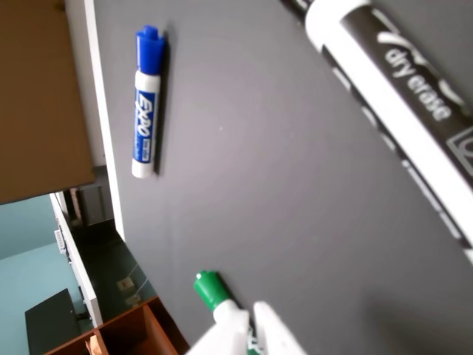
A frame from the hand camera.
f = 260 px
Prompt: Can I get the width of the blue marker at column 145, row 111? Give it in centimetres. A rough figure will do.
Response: 2

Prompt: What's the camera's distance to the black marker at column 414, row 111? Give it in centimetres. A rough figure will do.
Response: 6

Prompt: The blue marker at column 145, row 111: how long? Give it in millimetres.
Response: 123

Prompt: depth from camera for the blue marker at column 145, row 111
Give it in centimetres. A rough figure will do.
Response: 19

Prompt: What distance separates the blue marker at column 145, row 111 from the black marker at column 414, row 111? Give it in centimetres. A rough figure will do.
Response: 18

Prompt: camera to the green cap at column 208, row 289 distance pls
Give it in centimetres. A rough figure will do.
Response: 18

